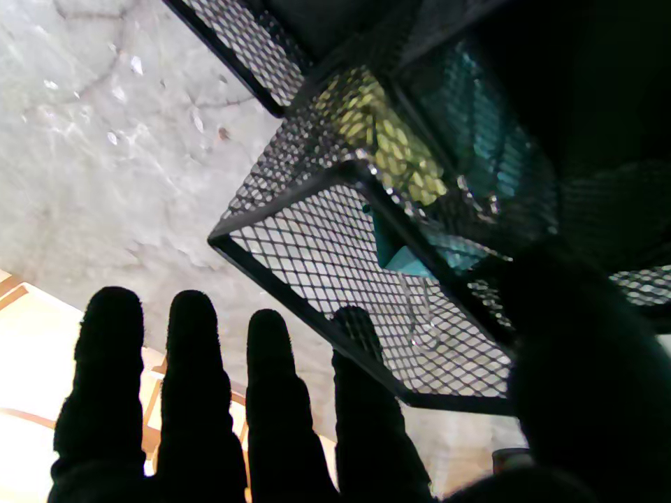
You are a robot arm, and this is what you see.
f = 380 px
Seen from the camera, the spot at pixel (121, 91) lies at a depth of 177 millimetres.
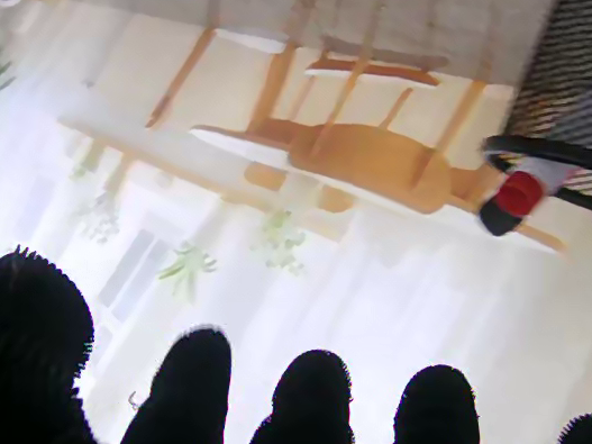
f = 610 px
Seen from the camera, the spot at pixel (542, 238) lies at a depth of 435 millimetres.
